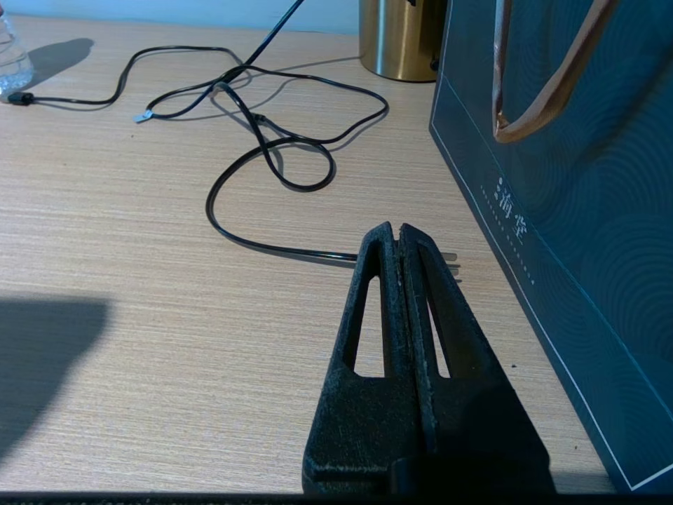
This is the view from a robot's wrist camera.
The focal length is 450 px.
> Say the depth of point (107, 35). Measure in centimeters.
Approximately 55.7 centimeters.
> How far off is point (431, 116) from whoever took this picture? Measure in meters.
It's about 0.386 meters away.
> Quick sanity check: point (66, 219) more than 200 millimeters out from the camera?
yes
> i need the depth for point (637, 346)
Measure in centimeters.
Its depth is about 18.1 centimeters.
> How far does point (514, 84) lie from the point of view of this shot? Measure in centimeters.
Point (514, 84) sits about 24.3 centimeters away.
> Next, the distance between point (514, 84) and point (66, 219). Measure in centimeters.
roughly 31.2 centimeters
